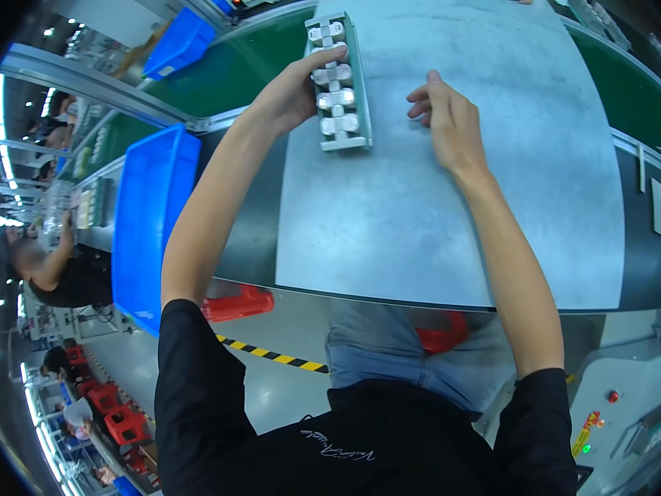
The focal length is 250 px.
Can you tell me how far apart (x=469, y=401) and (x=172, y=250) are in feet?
1.977

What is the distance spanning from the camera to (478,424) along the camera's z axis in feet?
1.385

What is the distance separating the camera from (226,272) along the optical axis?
0.422 m

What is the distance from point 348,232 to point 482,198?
174 millimetres

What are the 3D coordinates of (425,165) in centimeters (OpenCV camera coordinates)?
(12.1, -10.6, 29.7)

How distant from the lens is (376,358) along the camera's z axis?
1.550 ft

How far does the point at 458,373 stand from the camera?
43.7 centimetres

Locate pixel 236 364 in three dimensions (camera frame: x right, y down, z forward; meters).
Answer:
(-0.133, 0.162, 0.310)

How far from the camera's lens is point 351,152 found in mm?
329

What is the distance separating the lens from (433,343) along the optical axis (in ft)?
1.920

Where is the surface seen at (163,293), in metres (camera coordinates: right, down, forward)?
(-0.209, 0.056, 0.264)

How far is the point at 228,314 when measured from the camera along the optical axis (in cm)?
107.7

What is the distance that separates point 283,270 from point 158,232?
27.2 centimetres

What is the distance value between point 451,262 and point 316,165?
224 millimetres

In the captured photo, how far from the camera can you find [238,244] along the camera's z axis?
41.8cm

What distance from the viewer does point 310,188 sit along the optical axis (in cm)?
35.1

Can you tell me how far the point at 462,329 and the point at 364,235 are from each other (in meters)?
0.626
